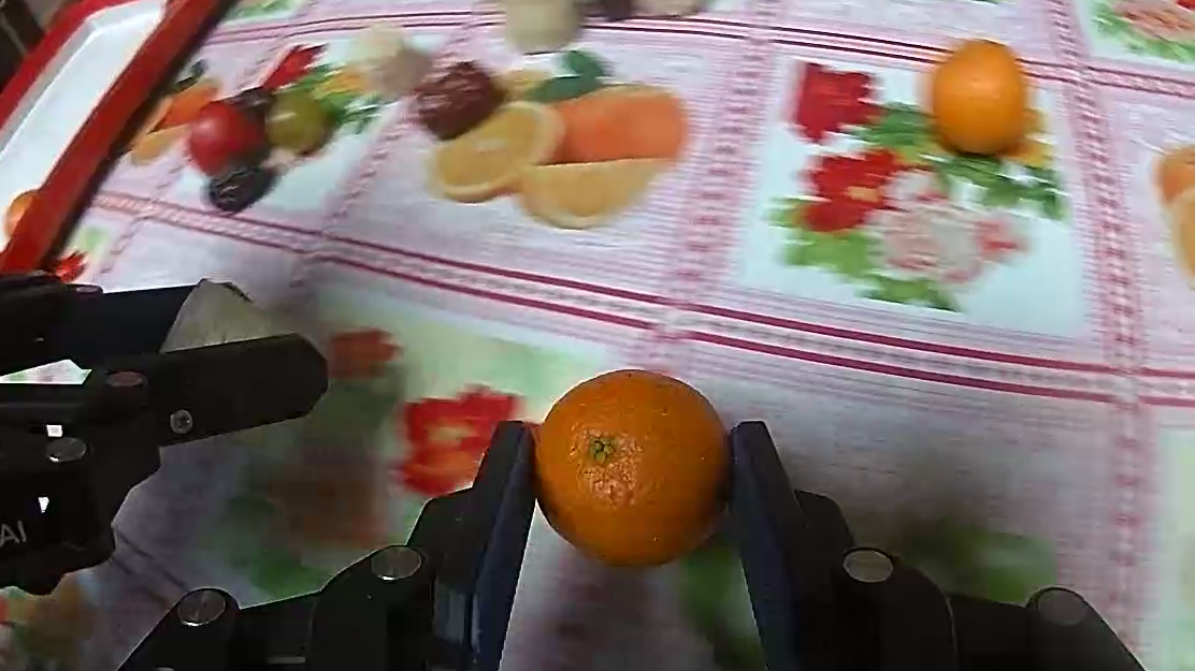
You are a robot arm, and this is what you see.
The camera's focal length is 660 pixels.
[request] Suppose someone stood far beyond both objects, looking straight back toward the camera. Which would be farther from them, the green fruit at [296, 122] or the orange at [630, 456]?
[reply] The orange
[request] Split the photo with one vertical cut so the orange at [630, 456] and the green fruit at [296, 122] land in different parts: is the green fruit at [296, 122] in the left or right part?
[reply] Left
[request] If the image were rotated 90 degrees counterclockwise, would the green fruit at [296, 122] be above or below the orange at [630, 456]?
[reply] Below
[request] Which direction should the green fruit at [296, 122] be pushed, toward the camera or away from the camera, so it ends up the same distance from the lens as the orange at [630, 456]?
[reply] Toward the camera
